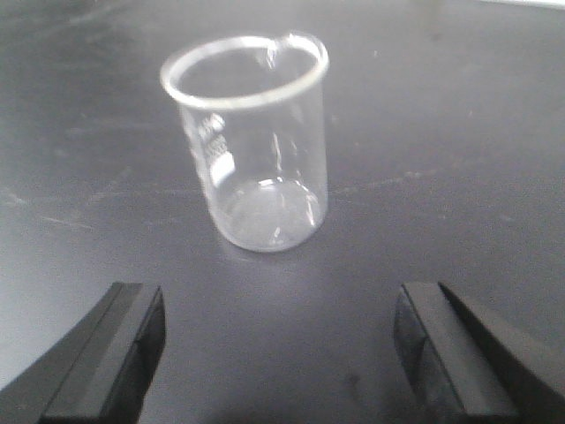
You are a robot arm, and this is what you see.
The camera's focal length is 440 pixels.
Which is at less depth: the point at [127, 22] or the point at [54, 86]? The point at [54, 86]
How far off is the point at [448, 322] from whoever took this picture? Approx. 96 millimetres
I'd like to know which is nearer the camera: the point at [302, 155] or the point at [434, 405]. The point at [434, 405]
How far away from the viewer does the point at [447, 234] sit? Approx. 181 millimetres
